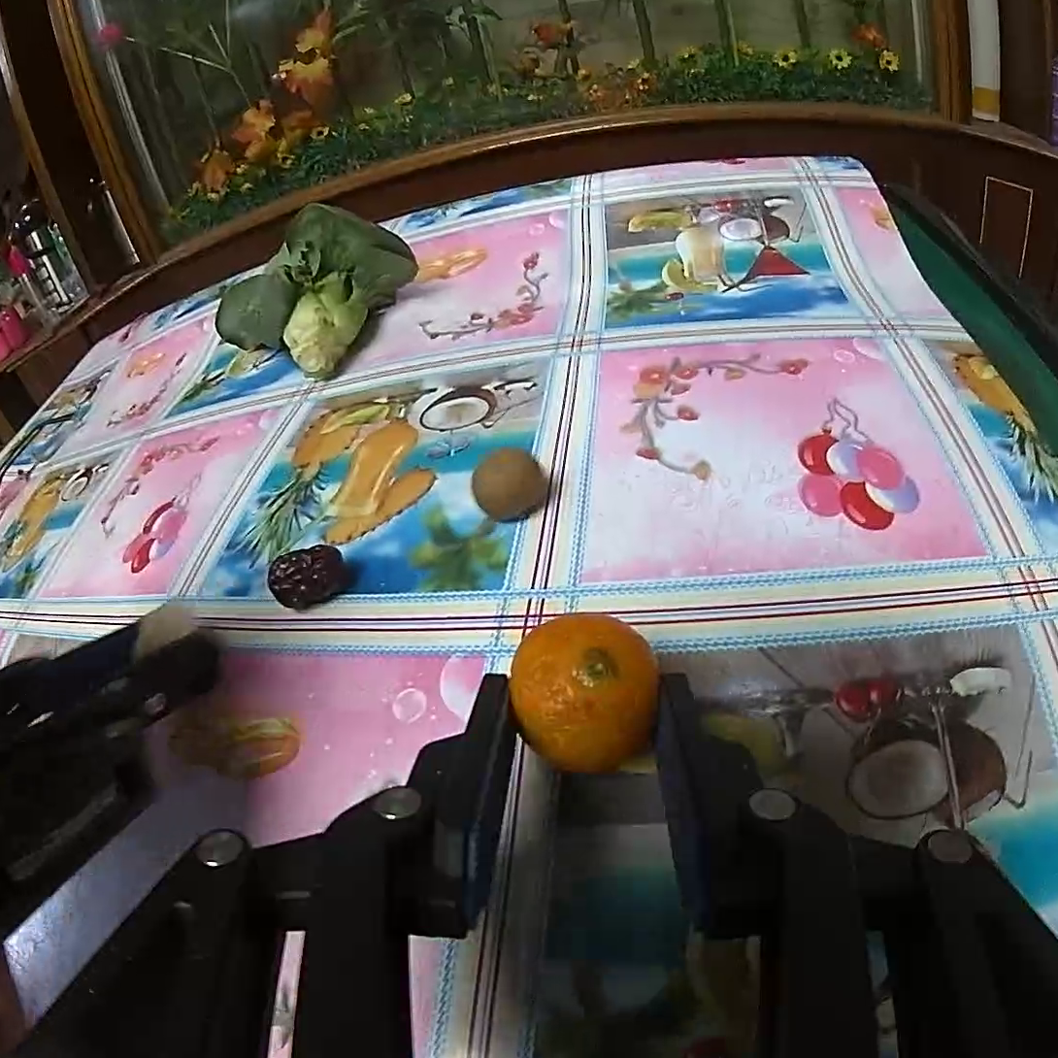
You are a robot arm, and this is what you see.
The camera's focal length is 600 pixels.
Query: For my lab report, what is the width of the brown round fruit?
Result: 23 mm.
Query: how far away is the dark date from the camera in this shot
Result: 168 mm.
Query: For my lab report, what is the width of the orange?
Result: 28 mm.
Query: I'd like the distance from the camera to the orange.
Result: 102 mm.
Query: Can you measure the dark date at (306, 576) to the oilcloth at (781, 467)?
Result: 151 mm.
